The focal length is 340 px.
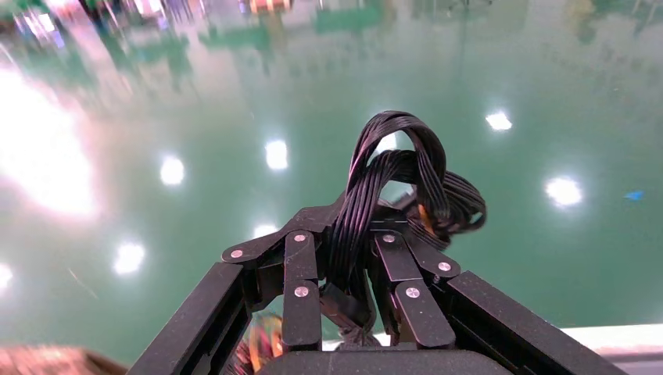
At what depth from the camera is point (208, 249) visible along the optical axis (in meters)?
1.826

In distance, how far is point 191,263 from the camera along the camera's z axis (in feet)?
5.787

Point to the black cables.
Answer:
(400, 164)

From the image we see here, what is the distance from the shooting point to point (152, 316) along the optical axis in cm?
154.7
